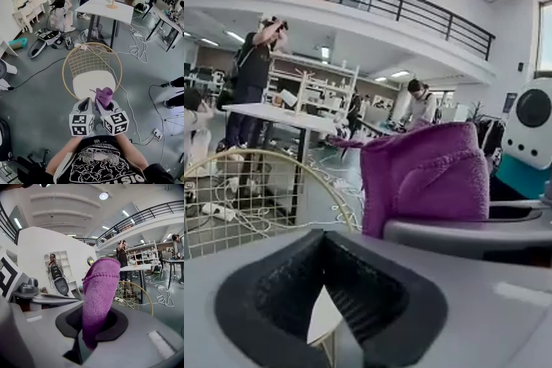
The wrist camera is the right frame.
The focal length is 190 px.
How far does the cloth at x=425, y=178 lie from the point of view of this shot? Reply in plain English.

The image puts the cloth at x=425, y=178 at a depth of 4.5 inches.

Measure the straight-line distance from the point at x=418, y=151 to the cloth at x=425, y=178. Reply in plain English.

Taking depth into account, the point at x=418, y=151 and the cloth at x=425, y=178 are 0.7 inches apart.

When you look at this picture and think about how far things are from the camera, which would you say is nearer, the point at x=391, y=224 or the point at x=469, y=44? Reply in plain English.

In the comparison between the point at x=391, y=224 and the point at x=469, y=44, the closer to the camera is the point at x=391, y=224.

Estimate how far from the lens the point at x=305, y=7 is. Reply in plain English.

The camera is separated from the point at x=305, y=7 by 97.1 inches.

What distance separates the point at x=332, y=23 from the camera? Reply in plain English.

From the lens, the point at x=332, y=23 is about 109.1 inches away.

